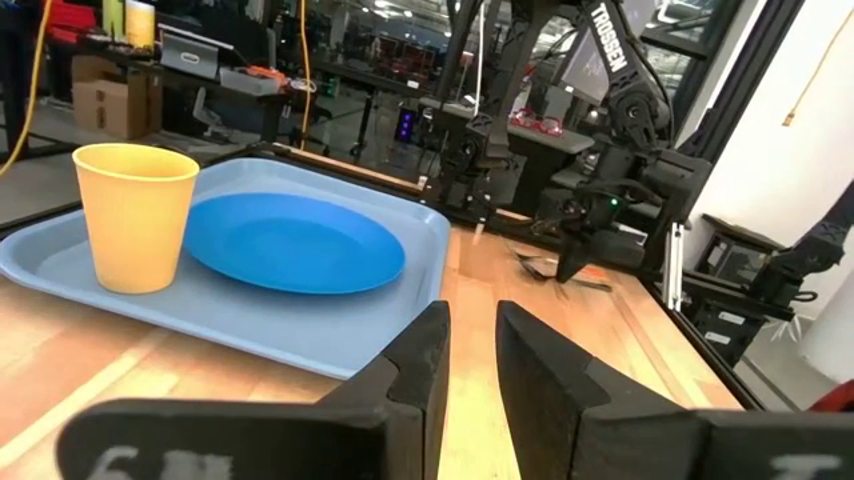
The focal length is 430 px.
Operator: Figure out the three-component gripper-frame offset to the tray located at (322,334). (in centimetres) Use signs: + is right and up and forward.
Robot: (-10.9, -15.2, +24.1)
